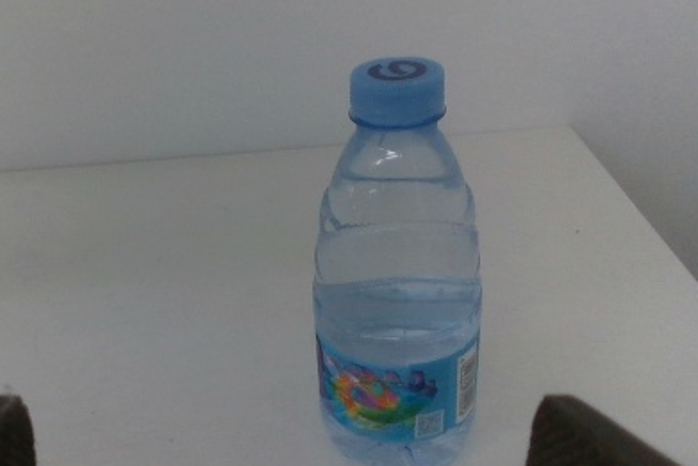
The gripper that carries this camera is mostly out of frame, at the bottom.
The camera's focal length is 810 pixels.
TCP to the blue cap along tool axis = 6.1 in.
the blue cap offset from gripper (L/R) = Right: 1.6 in.
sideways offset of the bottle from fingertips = Right: 2.0 in.
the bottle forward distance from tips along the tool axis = 6.4 in.
